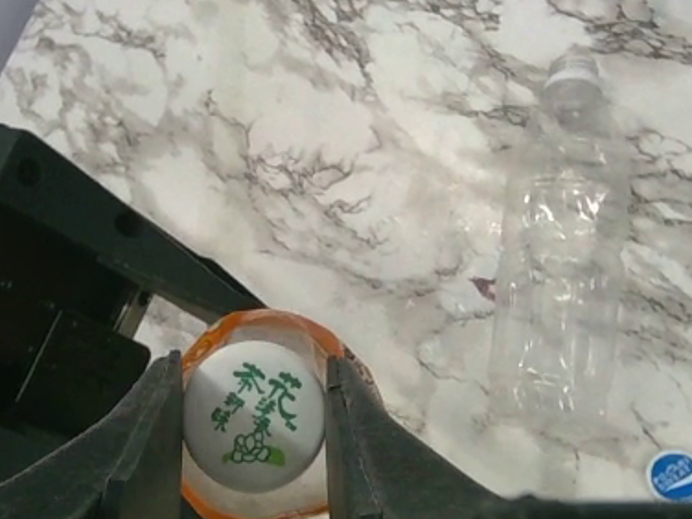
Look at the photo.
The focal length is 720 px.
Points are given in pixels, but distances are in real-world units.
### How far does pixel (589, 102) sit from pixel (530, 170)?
about 50mm

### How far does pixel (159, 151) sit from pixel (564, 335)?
about 345mm

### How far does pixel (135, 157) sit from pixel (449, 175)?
about 272mm

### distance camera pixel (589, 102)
about 431mm

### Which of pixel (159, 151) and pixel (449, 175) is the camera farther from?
pixel (159, 151)

